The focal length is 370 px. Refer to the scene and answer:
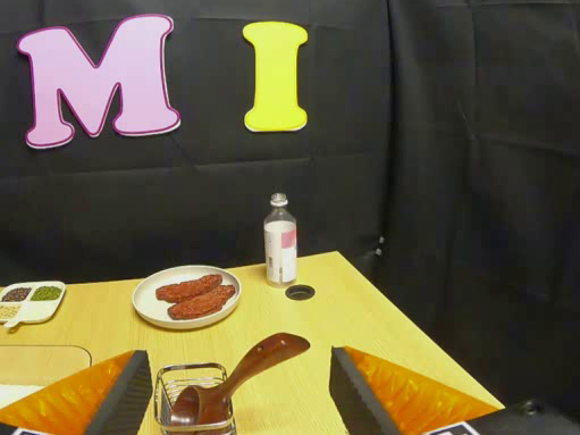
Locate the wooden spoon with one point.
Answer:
(237, 373)

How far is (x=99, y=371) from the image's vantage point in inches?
4.50

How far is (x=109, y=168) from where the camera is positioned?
2.385ft

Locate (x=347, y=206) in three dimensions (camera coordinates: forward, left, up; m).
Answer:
(1.005, -0.162, 0.034)

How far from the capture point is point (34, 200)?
679mm

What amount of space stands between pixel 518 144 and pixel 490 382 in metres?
0.696

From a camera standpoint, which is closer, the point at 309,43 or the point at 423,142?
the point at 309,43

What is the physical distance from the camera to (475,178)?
823 millimetres

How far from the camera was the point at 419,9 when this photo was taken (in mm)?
816

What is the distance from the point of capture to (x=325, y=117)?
893 mm

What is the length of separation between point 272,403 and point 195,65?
0.749 m

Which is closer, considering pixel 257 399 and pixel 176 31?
pixel 257 399

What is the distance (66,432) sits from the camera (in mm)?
72

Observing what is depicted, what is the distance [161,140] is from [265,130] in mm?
245

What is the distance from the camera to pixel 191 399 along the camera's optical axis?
312 mm

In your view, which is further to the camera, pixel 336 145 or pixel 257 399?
pixel 336 145

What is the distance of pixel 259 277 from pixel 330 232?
339 millimetres

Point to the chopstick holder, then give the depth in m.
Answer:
(195, 411), 0.300 m

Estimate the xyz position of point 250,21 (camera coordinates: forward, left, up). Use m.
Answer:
(0.740, 0.079, 0.521)
